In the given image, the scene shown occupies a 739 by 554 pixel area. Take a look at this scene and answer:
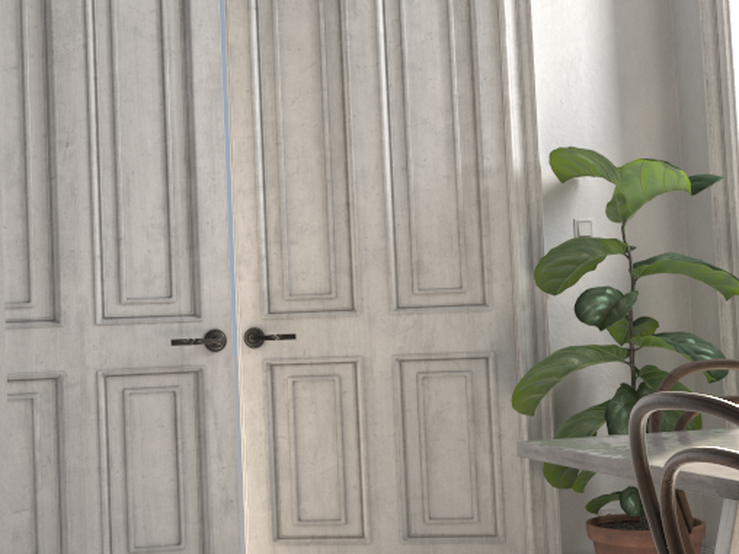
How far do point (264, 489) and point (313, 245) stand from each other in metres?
0.95

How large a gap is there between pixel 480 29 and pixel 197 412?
1.79 m

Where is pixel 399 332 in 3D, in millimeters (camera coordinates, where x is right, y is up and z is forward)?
(109, -207, 4892)

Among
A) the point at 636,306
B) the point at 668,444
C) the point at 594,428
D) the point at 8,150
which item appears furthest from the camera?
the point at 636,306

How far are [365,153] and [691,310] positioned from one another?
4.53 feet

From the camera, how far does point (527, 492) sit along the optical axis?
4.83m

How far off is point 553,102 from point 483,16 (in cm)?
42

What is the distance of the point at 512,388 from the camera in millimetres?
4856

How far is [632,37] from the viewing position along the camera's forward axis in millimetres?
5070

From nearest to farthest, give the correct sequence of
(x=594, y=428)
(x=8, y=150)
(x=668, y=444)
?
(x=668, y=444)
(x=8, y=150)
(x=594, y=428)

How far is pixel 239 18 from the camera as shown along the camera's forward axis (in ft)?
16.3

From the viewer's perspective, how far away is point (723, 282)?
4.59 meters

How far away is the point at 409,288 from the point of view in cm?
492

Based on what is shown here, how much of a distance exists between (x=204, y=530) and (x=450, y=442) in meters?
1.00

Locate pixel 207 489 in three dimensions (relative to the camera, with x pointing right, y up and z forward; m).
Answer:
(-0.56, -0.74, 4.46)

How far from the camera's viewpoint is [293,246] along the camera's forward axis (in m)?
4.95

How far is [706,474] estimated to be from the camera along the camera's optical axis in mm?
2029

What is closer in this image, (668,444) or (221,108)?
(668,444)

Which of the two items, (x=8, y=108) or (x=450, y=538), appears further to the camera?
(x=450, y=538)

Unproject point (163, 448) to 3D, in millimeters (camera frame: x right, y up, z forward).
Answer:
(-714, -596, 4443)

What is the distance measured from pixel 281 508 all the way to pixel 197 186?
4.26ft

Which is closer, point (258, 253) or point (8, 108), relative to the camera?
point (8, 108)

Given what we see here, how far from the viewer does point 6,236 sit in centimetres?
430
